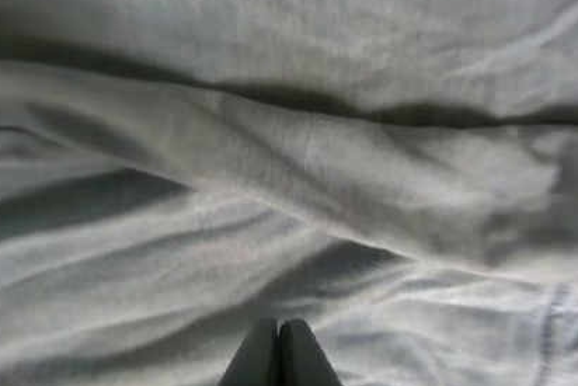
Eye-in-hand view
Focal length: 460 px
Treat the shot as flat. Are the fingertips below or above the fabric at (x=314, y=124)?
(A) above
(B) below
B
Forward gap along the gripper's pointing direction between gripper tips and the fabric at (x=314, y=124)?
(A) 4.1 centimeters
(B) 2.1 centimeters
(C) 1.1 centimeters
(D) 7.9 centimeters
A
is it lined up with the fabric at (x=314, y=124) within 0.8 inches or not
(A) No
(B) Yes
A
